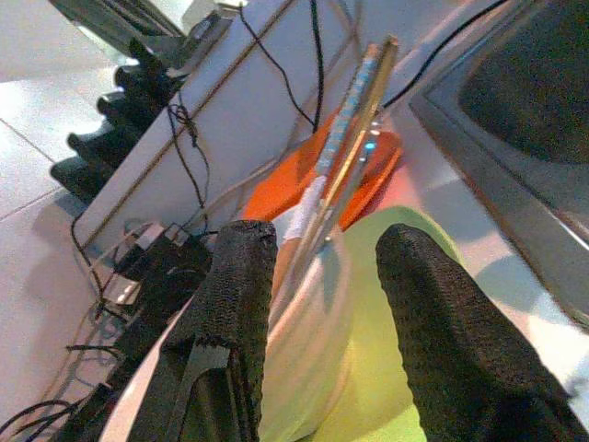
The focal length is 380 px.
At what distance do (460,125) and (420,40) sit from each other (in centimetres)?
22.8

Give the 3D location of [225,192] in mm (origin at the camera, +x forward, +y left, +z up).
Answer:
(599, 117, 46)

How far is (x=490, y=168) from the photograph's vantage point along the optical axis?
0.245 m

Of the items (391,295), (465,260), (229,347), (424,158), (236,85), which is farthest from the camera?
(236,85)

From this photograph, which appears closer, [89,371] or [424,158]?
[424,158]

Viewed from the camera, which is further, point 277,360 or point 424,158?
point 424,158

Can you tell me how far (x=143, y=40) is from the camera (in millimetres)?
576

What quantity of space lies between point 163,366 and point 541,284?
0.536ft

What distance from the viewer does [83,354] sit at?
0.606m

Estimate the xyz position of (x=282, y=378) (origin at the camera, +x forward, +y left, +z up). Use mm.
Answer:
(141, 6, -60)

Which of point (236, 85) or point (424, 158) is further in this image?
point (236, 85)

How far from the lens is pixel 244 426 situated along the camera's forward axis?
0.200 ft

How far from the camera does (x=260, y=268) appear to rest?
82 millimetres

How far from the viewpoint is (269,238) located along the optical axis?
0.313 ft

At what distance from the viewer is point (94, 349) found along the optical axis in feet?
1.941

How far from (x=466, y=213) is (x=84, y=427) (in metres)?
0.454

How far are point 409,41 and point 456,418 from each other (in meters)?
0.524

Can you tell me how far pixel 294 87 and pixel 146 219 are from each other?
363 millimetres

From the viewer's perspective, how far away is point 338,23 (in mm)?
483

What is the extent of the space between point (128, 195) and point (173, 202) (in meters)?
0.082

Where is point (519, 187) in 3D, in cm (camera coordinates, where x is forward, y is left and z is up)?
(21.0, -12.7, 2.0)

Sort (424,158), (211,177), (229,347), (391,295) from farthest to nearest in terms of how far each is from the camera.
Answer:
(211,177) > (424,158) > (391,295) > (229,347)

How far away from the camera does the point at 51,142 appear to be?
80.0cm
